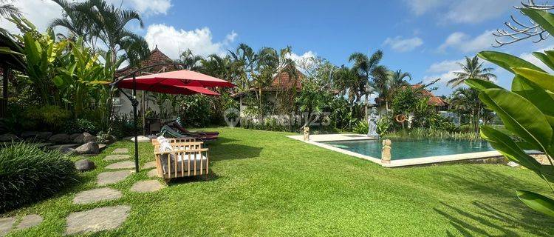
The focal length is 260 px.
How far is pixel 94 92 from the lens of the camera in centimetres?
1034

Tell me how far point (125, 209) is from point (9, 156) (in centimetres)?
210

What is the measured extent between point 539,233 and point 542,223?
2.77ft

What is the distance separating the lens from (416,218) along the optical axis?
3.90 metres

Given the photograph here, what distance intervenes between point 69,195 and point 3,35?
6829 millimetres

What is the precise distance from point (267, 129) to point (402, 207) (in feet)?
47.6

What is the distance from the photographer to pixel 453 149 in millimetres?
14805

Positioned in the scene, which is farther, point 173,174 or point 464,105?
point 464,105

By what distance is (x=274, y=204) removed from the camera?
4148 millimetres

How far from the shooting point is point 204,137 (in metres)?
9.30

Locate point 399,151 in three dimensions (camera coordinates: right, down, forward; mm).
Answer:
(6065, 1631, 13000)

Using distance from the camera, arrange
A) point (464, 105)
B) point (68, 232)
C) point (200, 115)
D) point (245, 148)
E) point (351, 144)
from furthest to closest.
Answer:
point (464, 105)
point (200, 115)
point (351, 144)
point (245, 148)
point (68, 232)

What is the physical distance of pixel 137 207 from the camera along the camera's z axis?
12.8ft

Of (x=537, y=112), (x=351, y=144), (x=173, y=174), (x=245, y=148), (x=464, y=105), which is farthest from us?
(x=464, y=105)

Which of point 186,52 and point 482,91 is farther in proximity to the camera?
point 186,52

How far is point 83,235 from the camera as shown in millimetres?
3082

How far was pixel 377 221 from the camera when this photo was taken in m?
3.71

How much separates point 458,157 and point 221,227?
966cm

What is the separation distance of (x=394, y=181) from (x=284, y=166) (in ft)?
8.65

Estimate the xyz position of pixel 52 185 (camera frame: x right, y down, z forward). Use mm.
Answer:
(-3770, 1124, 4406)

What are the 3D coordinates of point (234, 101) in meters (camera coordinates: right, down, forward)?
(-3.14, -1.23, 19.36)

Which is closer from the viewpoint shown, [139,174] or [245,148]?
[139,174]

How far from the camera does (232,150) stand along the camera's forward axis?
28.1 feet
